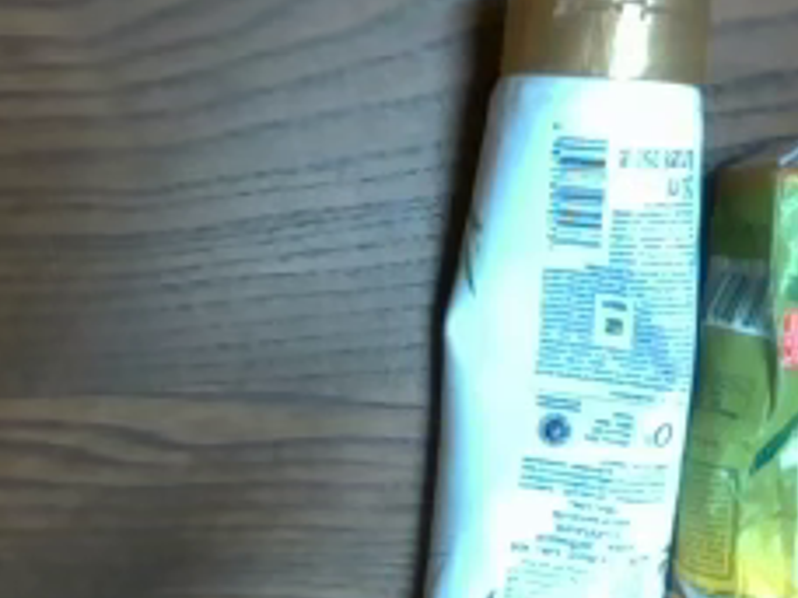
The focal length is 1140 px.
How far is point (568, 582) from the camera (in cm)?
27.9
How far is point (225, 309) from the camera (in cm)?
28.6
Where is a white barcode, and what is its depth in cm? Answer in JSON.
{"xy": [575, 187], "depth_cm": 25.9}
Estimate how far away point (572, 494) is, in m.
0.275
